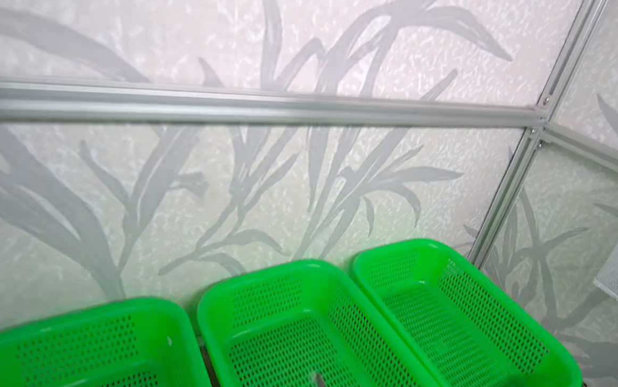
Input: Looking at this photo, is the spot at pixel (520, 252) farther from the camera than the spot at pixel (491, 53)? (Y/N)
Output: Y.
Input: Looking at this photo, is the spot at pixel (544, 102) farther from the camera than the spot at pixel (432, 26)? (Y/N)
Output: Y.
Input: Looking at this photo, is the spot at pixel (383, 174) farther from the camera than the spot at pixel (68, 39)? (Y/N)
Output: Y.
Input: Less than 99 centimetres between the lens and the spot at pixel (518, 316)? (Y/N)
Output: Y.
